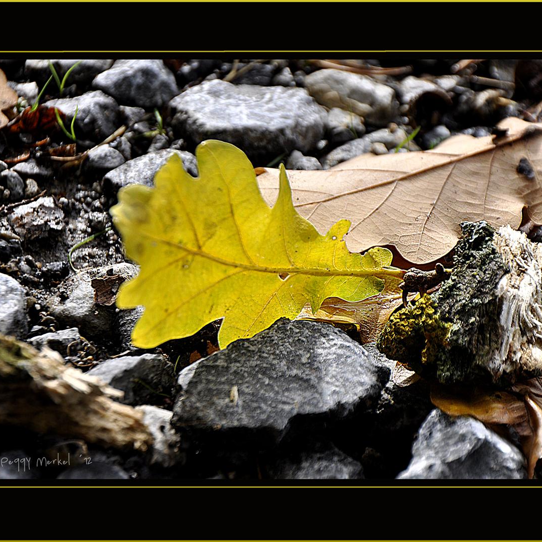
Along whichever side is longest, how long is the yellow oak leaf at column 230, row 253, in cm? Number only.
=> 7.3
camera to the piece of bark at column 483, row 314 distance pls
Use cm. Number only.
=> 21.3
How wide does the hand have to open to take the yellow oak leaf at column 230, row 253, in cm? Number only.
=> 5.0
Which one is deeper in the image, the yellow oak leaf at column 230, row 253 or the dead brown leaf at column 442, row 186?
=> dead brown leaf
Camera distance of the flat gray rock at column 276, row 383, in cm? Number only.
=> 21.8
